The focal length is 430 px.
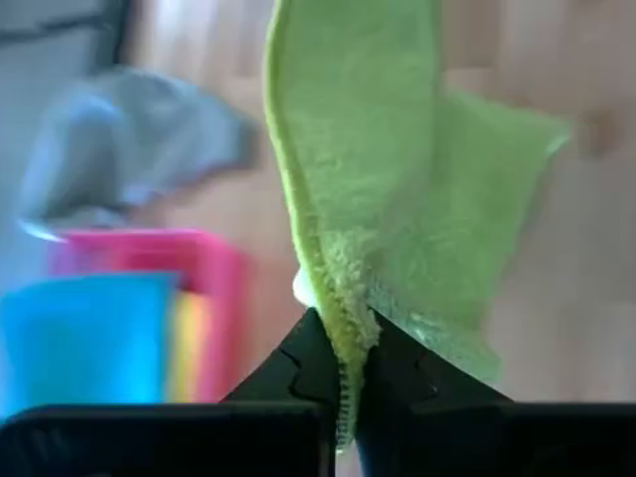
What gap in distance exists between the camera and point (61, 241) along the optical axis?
420 mm

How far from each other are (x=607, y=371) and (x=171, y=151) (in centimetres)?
38.2

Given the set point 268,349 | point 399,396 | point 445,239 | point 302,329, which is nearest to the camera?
point 399,396

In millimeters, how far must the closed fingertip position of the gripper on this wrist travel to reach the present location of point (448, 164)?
220

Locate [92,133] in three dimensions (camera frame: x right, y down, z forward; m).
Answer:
(-0.207, -0.096, 0.385)

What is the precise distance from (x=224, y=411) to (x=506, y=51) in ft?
1.173

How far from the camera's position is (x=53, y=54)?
193.1 centimetres

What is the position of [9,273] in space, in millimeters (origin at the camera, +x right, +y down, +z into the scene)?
(-1330, 152, 1795)

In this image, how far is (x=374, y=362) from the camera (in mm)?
73

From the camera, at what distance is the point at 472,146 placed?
0.307 meters

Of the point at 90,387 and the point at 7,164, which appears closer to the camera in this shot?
the point at 90,387

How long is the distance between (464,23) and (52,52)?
2200 mm

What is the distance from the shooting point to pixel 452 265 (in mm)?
288

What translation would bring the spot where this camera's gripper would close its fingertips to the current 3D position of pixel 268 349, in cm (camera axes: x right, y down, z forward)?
(-4.9, 7.2, 24.6)

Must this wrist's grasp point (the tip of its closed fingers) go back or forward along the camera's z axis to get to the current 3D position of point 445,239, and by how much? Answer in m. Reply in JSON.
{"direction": "forward", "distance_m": 0.178}

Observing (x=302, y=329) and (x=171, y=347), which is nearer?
(x=302, y=329)

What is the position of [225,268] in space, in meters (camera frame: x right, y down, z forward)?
(-0.080, 0.026, 0.369)

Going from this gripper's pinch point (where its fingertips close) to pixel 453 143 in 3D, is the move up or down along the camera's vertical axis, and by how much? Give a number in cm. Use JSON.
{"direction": "up", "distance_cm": 8.7}

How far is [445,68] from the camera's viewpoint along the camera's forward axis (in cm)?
33.8

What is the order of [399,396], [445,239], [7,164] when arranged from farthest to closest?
1. [7,164]
2. [445,239]
3. [399,396]

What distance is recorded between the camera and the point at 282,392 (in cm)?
6.0

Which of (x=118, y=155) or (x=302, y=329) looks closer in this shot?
(x=302, y=329)

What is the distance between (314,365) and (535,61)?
1.069ft

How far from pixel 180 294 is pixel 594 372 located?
0.319 metres

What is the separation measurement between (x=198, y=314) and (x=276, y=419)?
1.186 feet

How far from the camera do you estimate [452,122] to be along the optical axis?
31.1 cm

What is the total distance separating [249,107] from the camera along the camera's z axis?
0.406 meters
